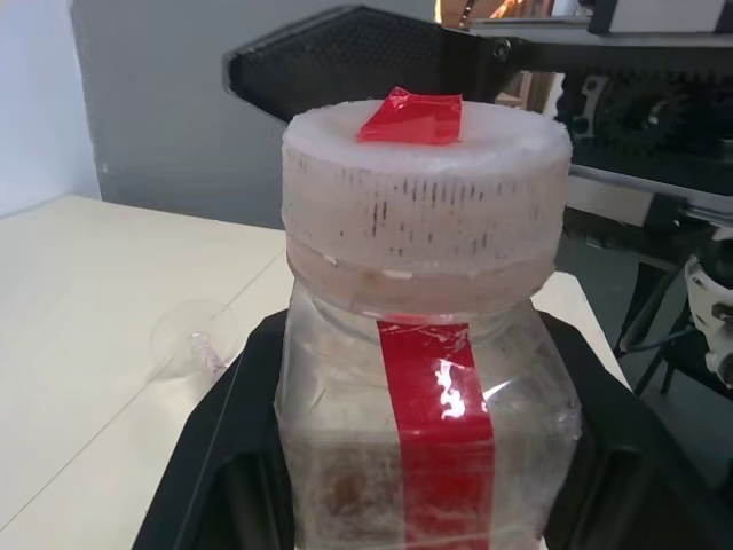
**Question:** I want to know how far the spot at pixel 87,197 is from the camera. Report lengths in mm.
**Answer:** ~752 mm

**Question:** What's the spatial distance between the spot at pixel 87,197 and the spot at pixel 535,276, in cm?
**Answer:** ~85.8 cm

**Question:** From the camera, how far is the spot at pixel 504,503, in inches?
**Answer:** ~2.4 in

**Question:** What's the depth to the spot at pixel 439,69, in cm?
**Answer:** ~10.3 cm

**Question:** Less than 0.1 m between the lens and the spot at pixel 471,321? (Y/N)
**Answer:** Y

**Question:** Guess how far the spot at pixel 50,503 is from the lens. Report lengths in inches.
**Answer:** ~10.0 in

